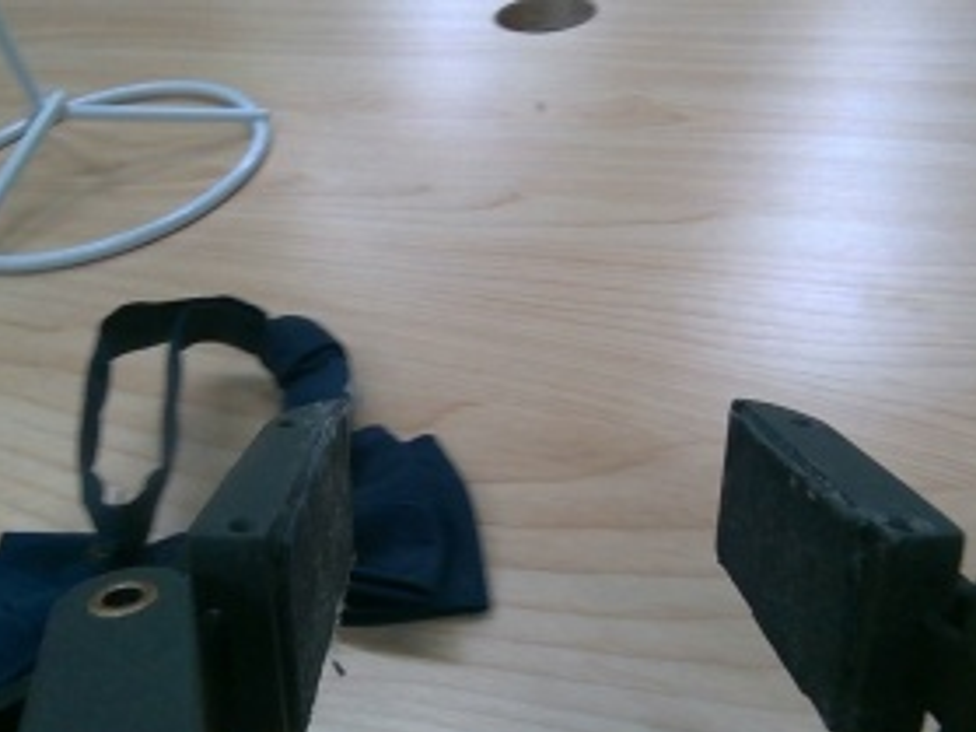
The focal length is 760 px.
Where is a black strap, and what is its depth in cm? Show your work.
Pixel: (176, 323)
Edge pixels: (84, 496), (206, 300)
Span in the image = √((206 - 84)² + (496 - 300)²) = 231 px
Physical span ≈ 5.7 cm
Depth = focal length × physical span / span in the image = 760 × 5.7 / 231 = 18.8 cm
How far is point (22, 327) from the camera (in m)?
0.236
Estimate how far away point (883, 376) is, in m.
0.186
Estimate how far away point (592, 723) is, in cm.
13.7
